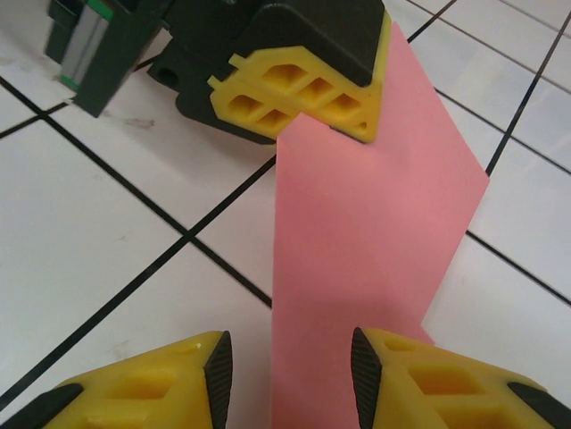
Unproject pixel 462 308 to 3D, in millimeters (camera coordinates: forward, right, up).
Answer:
(164, 83, -42)

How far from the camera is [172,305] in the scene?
0.140 metres

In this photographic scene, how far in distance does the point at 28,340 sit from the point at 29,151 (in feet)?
0.290

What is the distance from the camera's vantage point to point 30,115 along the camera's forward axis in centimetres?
17.3

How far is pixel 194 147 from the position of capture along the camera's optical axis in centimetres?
18.2

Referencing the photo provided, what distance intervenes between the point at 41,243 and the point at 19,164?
0.044 metres

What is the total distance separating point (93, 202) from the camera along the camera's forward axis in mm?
155

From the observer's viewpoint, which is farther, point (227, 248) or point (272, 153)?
point (272, 153)

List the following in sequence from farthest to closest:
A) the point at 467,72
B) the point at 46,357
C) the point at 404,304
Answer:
1. the point at 467,72
2. the point at 404,304
3. the point at 46,357

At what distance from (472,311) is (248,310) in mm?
105

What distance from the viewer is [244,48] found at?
0.085 metres

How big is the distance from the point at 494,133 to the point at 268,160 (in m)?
0.163

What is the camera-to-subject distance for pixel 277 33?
81 mm

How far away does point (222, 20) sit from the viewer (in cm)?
7.8

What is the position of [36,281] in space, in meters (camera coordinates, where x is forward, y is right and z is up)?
(0.134, -0.096, -0.024)

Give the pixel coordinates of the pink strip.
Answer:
[367, 232]

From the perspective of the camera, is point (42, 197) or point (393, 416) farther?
point (42, 197)

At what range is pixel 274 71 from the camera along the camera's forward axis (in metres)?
0.098
